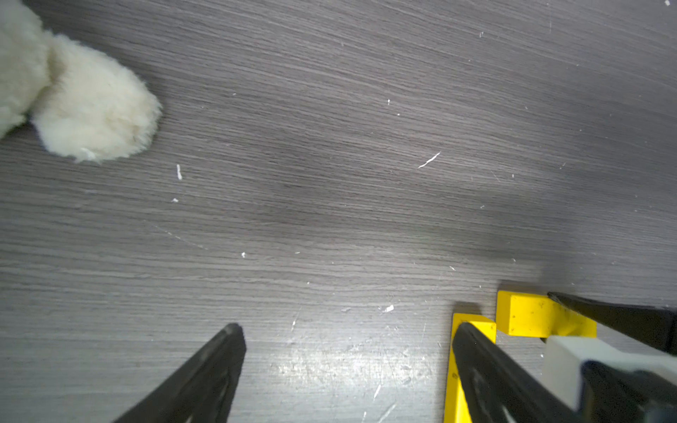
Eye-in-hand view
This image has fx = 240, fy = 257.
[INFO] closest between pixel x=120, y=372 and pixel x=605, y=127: Pixel x=120, y=372.
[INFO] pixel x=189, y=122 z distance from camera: 163 mm.
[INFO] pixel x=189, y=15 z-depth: 167 mm.
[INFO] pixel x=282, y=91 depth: 177 mm.
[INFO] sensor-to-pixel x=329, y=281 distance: 175 mm.
